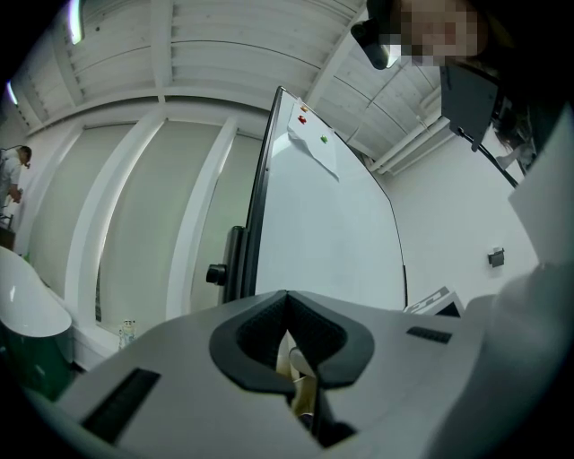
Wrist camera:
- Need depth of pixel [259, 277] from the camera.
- About 6.7 inches
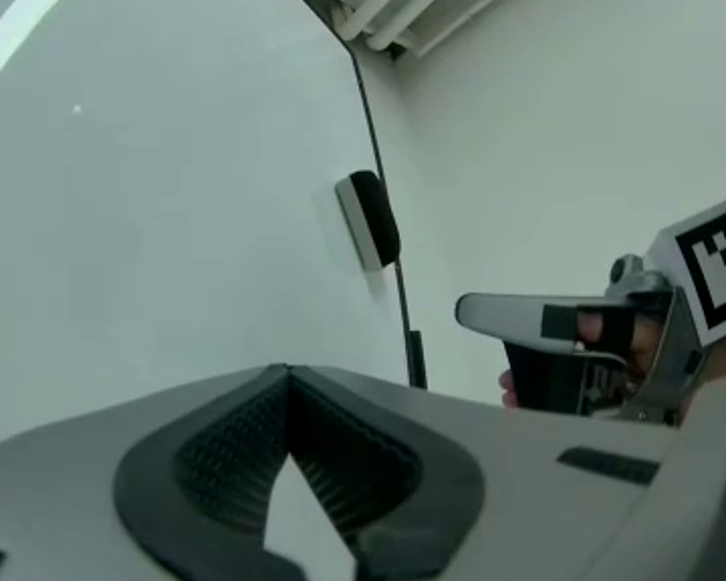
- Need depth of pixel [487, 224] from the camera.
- About 51.3 inches
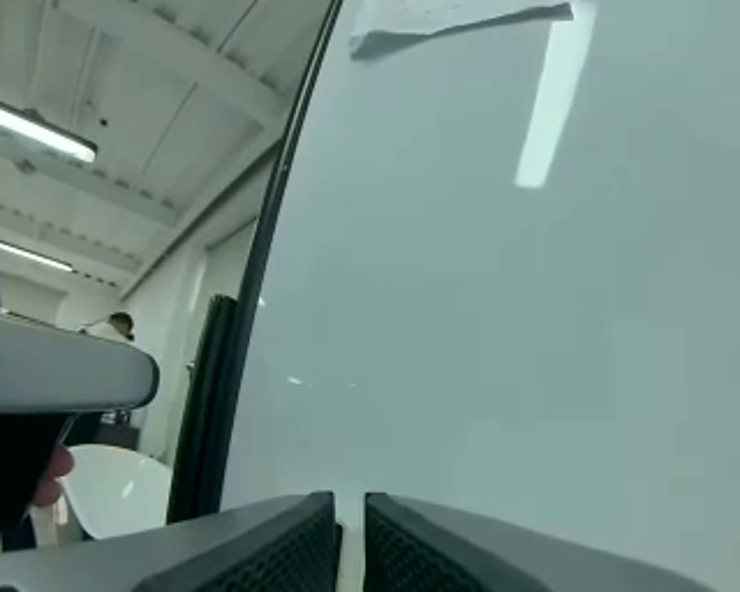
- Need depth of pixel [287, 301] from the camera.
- About 8.7 inches
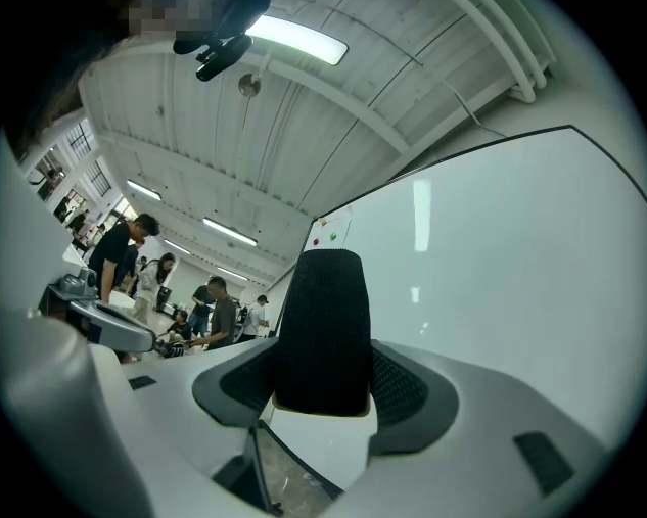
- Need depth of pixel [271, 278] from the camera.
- About 222.5 inches
